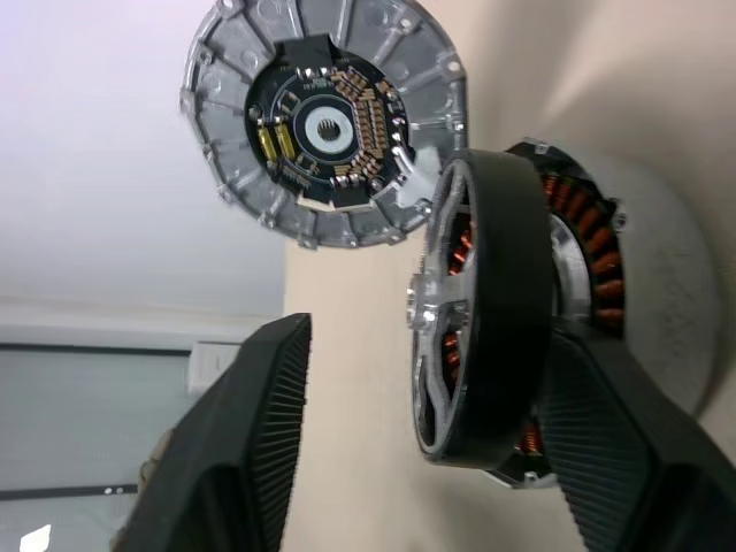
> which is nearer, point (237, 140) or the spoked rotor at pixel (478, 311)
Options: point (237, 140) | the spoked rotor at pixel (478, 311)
the spoked rotor at pixel (478, 311)
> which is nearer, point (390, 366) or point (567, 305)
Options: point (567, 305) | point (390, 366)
point (567, 305)
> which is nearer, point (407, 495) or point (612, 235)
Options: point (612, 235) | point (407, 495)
point (612, 235)
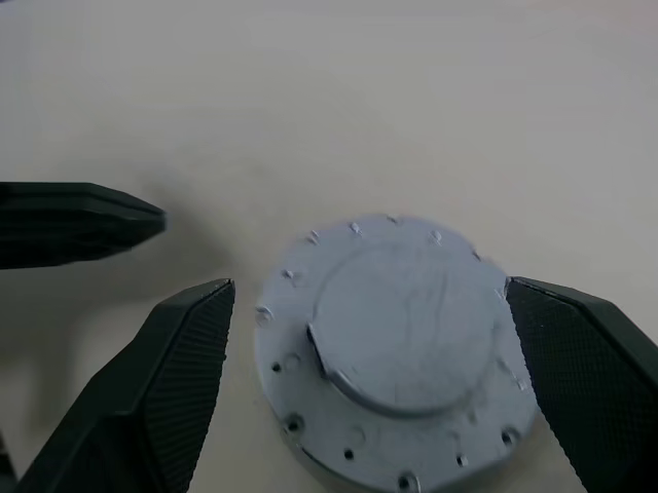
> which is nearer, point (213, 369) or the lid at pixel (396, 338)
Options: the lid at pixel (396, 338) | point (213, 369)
point (213, 369)
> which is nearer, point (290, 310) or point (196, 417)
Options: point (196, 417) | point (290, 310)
point (196, 417)
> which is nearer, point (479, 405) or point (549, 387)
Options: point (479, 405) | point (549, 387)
point (549, 387)
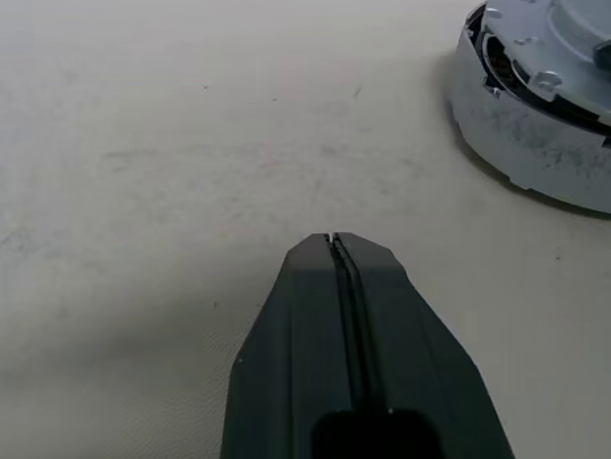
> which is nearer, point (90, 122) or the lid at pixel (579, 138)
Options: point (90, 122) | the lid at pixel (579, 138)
the lid at pixel (579, 138)
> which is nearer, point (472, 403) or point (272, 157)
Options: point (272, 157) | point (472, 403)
point (472, 403)
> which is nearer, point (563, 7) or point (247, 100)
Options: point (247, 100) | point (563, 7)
point (563, 7)
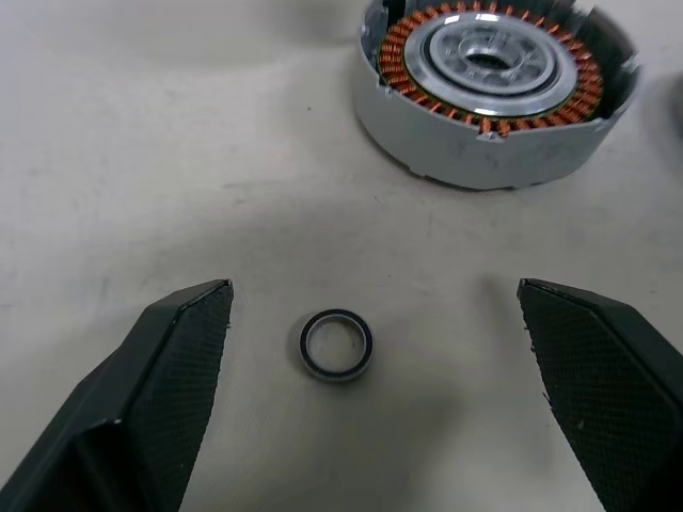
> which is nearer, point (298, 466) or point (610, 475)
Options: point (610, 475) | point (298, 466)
point (610, 475)
